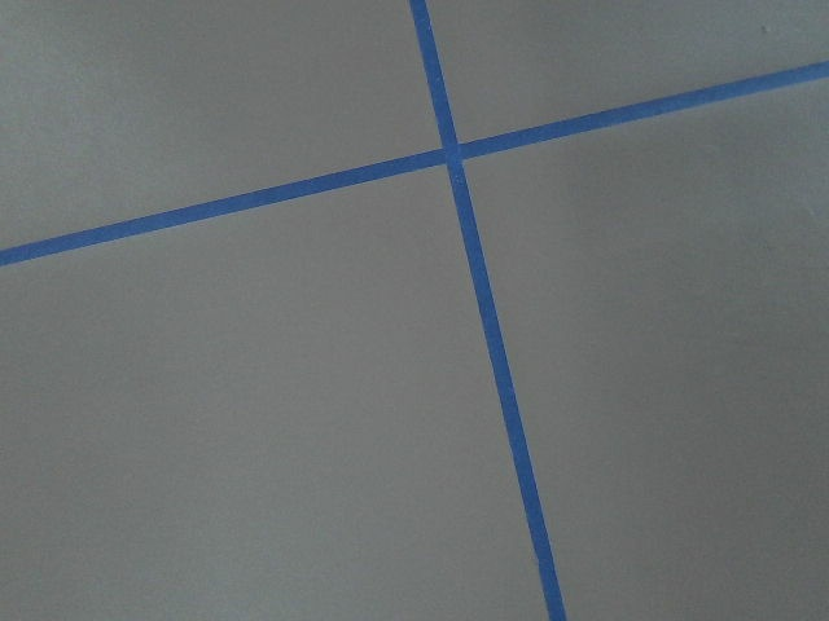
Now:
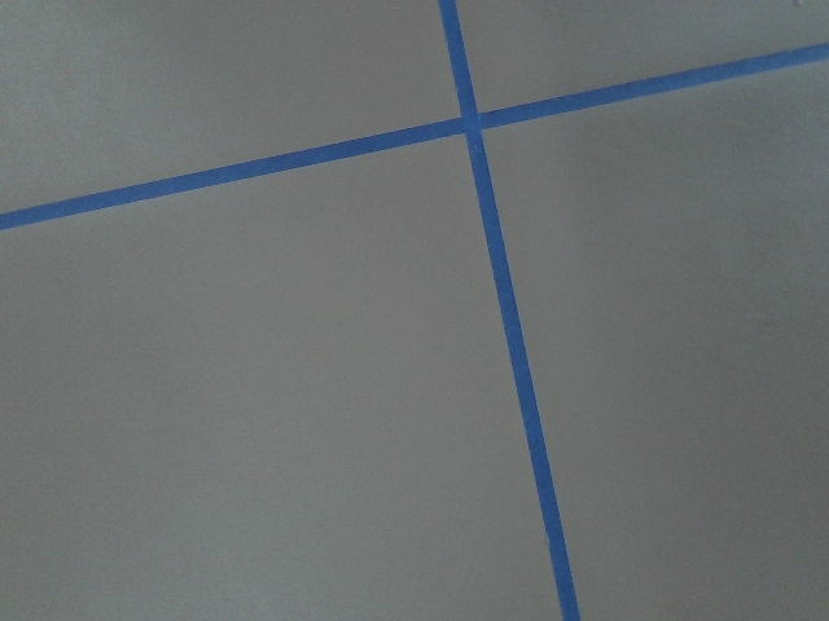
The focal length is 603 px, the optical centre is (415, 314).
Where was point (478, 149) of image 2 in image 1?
[459, 179]
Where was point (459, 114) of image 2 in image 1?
[440, 145]
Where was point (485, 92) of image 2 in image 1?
[464, 123]
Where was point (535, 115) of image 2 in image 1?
[514, 145]
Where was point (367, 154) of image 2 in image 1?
[351, 186]
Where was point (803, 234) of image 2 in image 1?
[778, 254]
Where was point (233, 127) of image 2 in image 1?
[221, 162]
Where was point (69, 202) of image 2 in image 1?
[62, 239]
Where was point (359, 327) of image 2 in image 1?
[347, 355]
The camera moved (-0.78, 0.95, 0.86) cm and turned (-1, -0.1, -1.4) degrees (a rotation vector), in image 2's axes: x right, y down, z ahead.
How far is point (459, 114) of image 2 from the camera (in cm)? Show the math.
Same point in image 1: (440, 145)
Lens distortion: small
Without the rotation = (440, 145) rotated by (1, 0.1, 1.4) degrees = (445, 134)
Disparity in y = 134 - 114 = 20 px
Pixels from centre = 134 - 314 = -180 px
Depth = (focal length * move down - pixels from centre * move ahead) / disparity = (603 * 0.95 - (-180) * 0.86) / 20 = (572.85 - (-154.8)) / 20 = 727.65 / 20 = 36.4 cm
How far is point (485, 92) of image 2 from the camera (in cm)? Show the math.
Same point in image 1: (464, 123)
Lens distortion: small
Without the rotation = (464, 123) rotated by (1, 0.1, 1.4) degrees = (470, 113)
Disparity in y = 113 - 92 = 21 px
Pixels from centre = 113 - 314 = -201 px
Depth = (focal length * move down - pixels from centre * move ahead) / disparity = (603 * 0.95 - (-201) * 0.86) / 21 = (572.85 - (-172.86)) / 21 = 745.71 / 21 = 35.5 cm
